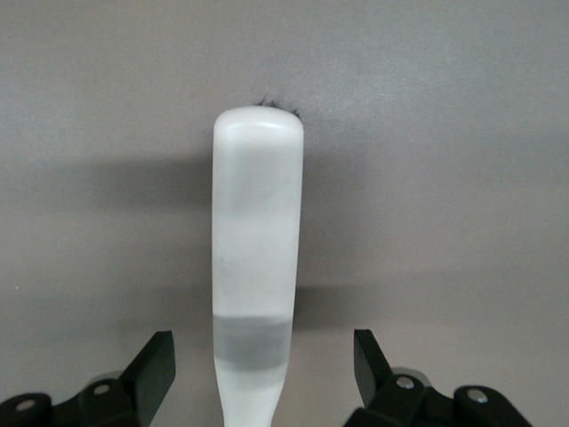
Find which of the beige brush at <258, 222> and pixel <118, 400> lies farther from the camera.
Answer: beige brush at <258, 222>
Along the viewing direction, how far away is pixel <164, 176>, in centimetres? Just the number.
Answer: 19
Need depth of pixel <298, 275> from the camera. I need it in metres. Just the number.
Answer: 0.20
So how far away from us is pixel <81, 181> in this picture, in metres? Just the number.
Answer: 0.19
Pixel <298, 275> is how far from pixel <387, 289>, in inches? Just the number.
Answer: 2
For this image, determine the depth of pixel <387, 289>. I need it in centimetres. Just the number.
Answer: 20
